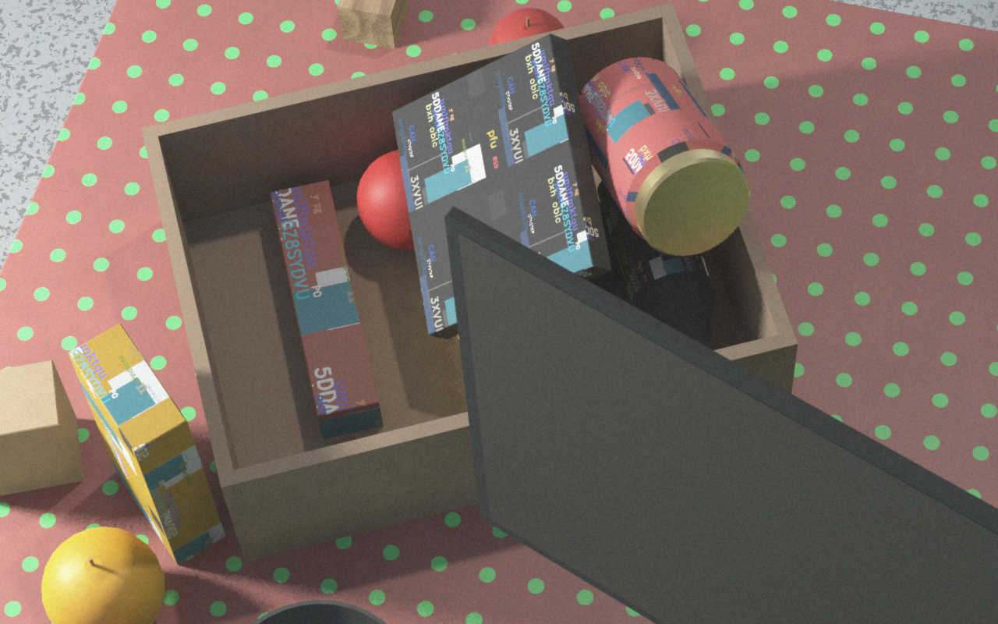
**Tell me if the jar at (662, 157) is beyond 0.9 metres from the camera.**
Yes.

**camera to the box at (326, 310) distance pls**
That's 1.78 metres.

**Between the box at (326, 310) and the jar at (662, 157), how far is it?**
Close to 0.29 metres.

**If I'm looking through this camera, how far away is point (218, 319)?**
Its depth is about 1.82 metres.

